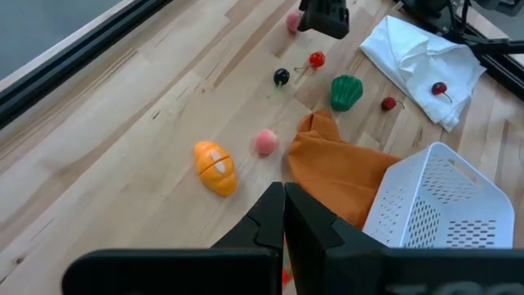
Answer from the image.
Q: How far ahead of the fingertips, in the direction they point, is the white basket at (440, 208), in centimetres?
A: 26.3 centimetres.
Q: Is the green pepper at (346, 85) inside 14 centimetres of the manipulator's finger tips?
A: No.
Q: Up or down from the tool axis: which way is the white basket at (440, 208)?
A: Down.
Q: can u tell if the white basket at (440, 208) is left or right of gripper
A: Right.
